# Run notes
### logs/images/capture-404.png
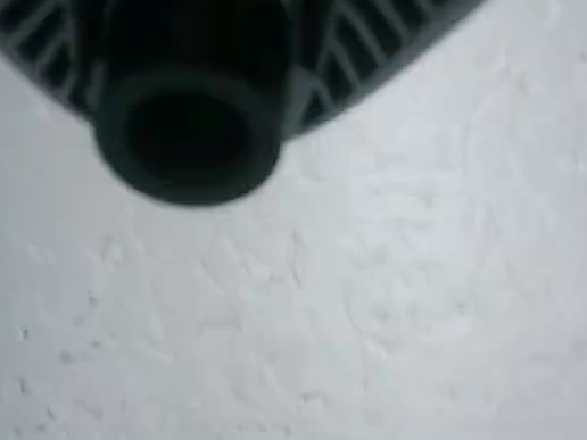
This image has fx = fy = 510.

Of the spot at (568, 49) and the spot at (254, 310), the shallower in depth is the spot at (568, 49).
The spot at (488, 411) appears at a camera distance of 0.268 metres.
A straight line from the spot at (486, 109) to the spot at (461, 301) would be 0.100 metres long.
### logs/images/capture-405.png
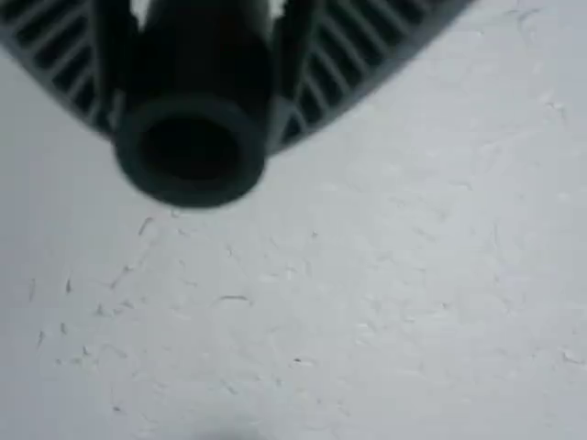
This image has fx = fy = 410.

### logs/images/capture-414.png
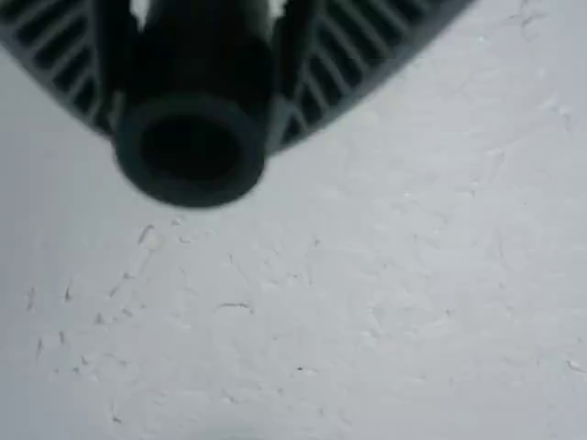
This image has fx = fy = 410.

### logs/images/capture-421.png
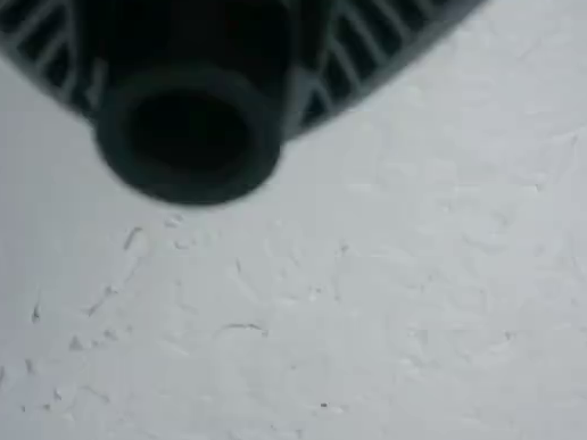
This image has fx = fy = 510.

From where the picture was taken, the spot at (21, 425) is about 0.256 metres away.
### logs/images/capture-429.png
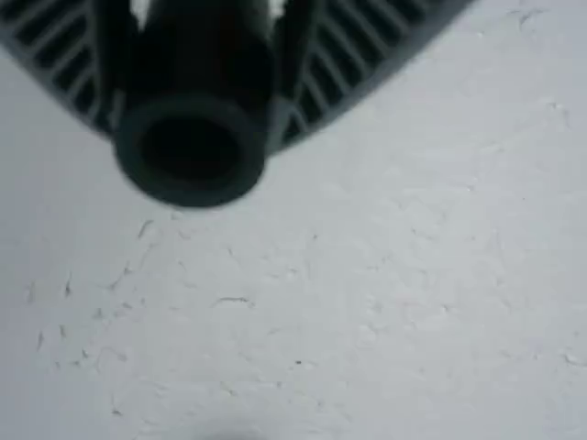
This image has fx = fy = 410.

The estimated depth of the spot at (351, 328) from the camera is 0.217 metres.
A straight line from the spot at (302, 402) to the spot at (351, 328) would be 0.045 metres long.
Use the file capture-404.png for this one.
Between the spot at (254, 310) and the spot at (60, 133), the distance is 0.151 metres.
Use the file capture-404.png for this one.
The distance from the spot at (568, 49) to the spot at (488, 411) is 0.188 metres.
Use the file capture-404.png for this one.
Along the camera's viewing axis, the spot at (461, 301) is 0.265 metres out.
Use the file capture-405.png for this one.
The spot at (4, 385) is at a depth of 0.252 metres.
